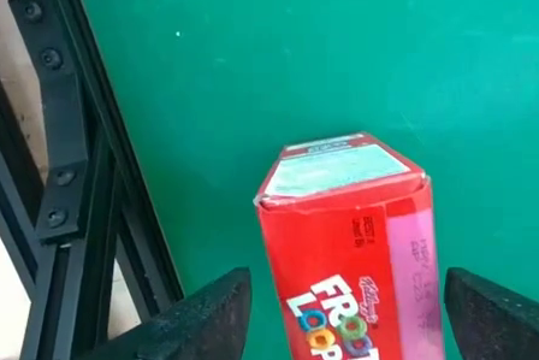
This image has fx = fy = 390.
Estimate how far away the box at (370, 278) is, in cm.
9.9
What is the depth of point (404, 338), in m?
0.103
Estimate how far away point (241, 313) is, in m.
0.095
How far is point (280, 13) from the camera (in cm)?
19.0
